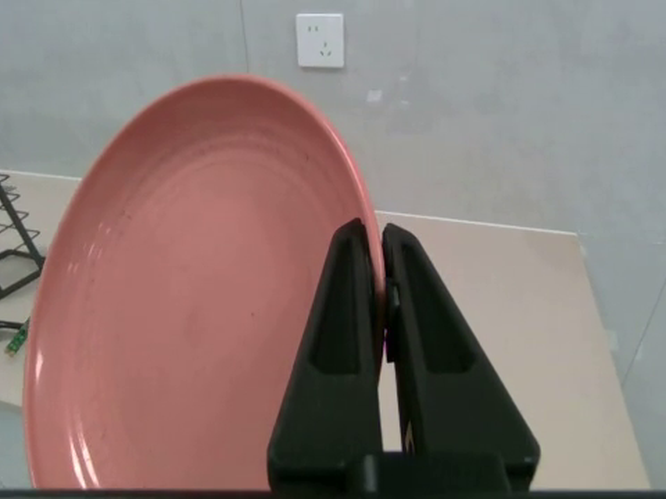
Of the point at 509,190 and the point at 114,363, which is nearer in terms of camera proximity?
the point at 114,363

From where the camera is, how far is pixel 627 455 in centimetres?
44.5

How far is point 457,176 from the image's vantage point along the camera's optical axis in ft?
2.62

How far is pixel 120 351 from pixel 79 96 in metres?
1.01

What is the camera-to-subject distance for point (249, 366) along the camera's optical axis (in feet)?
0.51

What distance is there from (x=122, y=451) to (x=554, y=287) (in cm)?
63.4

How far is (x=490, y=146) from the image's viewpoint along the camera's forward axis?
750 mm

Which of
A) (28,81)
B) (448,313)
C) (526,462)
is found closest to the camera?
(526,462)

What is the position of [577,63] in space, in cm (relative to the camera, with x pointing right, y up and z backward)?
(35.5, 27.1, -64.3)

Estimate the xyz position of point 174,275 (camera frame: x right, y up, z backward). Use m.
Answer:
(-0.061, -0.010, -0.177)

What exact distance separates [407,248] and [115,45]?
986mm

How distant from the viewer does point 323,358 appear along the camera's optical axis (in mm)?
82

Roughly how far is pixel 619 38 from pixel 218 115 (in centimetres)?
67.0

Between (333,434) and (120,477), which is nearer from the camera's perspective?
(333,434)

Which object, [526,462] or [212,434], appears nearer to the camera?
[526,462]

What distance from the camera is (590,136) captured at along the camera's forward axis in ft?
2.26

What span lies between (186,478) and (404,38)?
2.323ft

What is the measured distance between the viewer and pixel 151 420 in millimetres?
169

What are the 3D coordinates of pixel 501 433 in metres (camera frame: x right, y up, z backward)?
(0.025, -0.027, -0.067)

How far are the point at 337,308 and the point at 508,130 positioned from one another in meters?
0.72

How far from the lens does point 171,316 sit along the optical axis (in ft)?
0.57

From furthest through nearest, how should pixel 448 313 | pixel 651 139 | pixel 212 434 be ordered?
pixel 651 139 → pixel 212 434 → pixel 448 313

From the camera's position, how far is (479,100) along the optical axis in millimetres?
718
